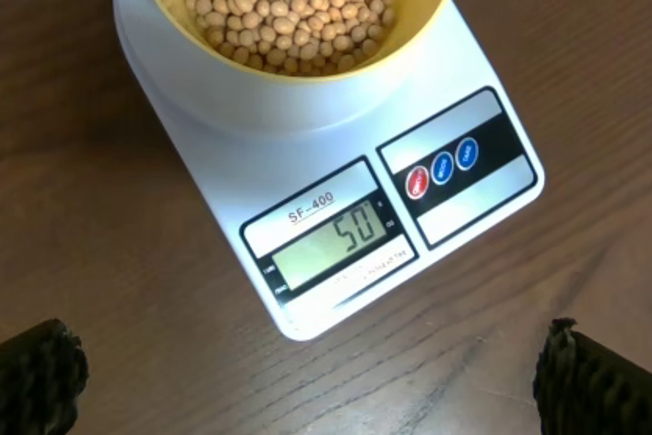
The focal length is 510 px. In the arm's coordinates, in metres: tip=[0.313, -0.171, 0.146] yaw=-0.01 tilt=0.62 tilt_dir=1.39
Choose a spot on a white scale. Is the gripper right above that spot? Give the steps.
White scale: at (349, 202)
Going straight down, the gripper lands at: (277, 301)
Gap right in the picture ≈ 0.033 m
Gap up in the picture ≈ 0.045 m
Picture right, in the arm's axes = (cos(yaw), sin(yaw)) = (cos(-0.01), sin(-0.01)) = (1.000, -0.010)
Picture up, in the arm's axes = (-sin(yaw), cos(yaw)) = (0.010, 1.000)
Move = gap right × picture right + gap up × picture up = 0.033 × (1.000, -0.010) + 0.045 × (0.010, 1.000) = (0.033, 0.045) m
Goal = tip + move = (0.313, -0.171) + (0.033, 0.045) = (0.346, -0.126) m
Distance to move = √(0.033² + 0.045²) = 0.056 m
Lined up (within 0.02 m)? 0.056 ≥ 0.02, so no
